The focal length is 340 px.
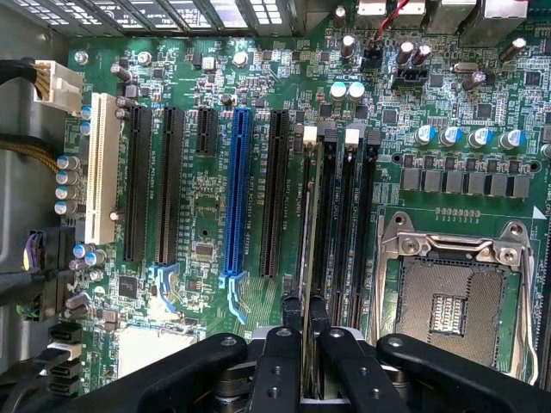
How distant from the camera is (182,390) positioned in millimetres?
84

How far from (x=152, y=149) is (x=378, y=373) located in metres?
0.171

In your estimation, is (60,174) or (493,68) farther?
(60,174)

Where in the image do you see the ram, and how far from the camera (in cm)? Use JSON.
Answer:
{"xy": [310, 233], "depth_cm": 18.4}

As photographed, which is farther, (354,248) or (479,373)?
(354,248)

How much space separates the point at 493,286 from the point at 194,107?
187mm

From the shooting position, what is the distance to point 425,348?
0.319ft

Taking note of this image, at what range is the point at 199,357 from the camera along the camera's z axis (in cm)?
9.1

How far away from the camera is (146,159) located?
0.198 meters

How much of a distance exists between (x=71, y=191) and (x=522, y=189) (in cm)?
24.8

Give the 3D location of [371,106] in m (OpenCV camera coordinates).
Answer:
(0.051, -0.055, 0.179)

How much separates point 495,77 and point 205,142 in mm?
153

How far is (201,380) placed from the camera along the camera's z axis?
0.295 feet

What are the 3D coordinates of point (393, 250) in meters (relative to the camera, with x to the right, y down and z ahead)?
(0.063, 0.021, 0.178)

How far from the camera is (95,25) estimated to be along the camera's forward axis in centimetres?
19.1

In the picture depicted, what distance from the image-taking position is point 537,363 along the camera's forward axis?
0.550 ft

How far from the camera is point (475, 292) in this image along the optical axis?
0.172m

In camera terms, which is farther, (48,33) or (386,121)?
(48,33)
